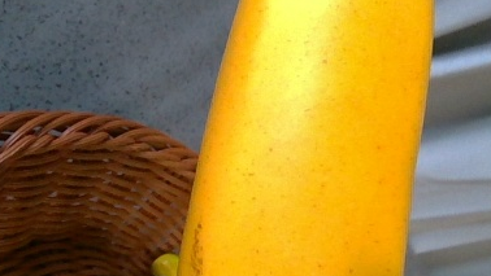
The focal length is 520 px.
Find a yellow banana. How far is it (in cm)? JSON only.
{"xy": [317, 185], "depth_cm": 7.3}
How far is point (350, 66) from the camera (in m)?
0.076
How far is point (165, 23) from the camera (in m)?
0.346
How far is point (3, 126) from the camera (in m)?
0.167
